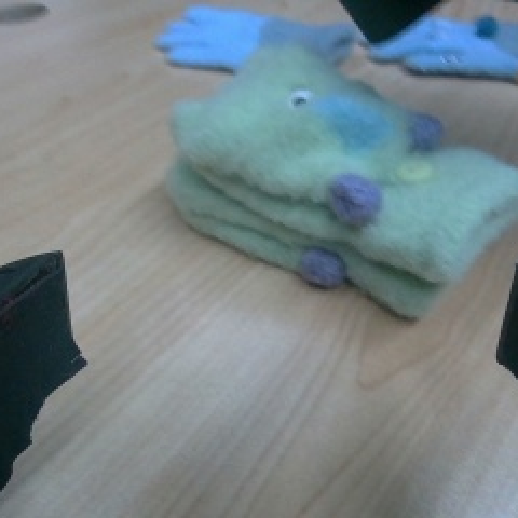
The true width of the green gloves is 6 cm.
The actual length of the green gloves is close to 11 cm.
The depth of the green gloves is 14 cm.
